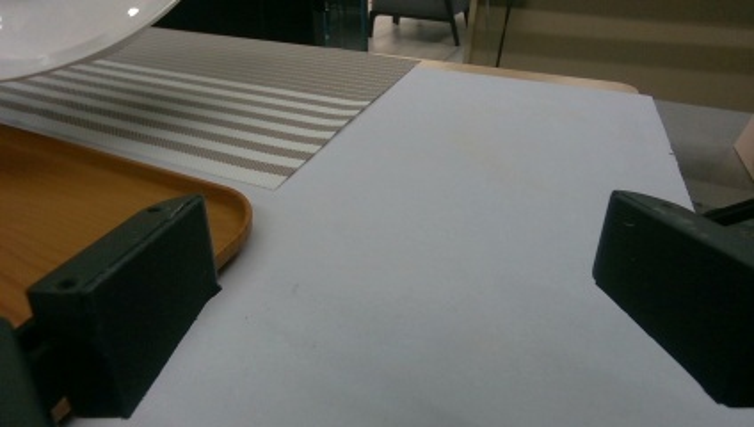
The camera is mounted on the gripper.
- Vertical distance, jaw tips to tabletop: 60 millimetres.
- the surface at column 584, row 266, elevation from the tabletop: 0 millimetres.
